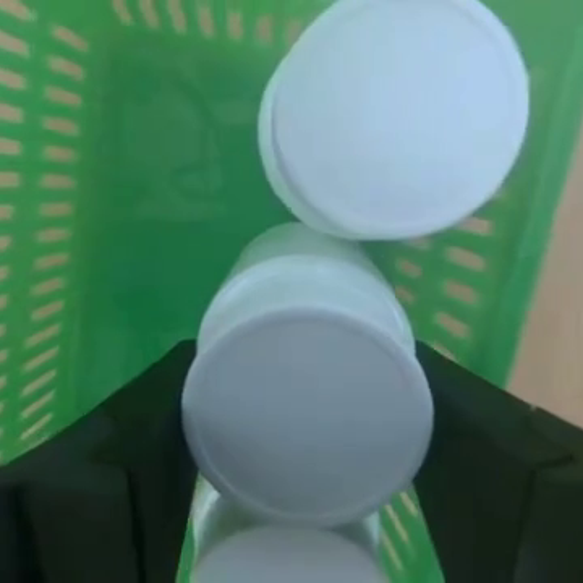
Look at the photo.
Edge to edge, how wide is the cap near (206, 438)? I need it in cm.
3.8 centimetres

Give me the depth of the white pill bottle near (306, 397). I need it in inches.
3.0 inches

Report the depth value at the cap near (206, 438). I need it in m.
0.078 metres

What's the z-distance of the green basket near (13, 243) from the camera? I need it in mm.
121 millimetres

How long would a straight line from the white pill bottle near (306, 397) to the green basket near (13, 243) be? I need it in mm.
81 millimetres

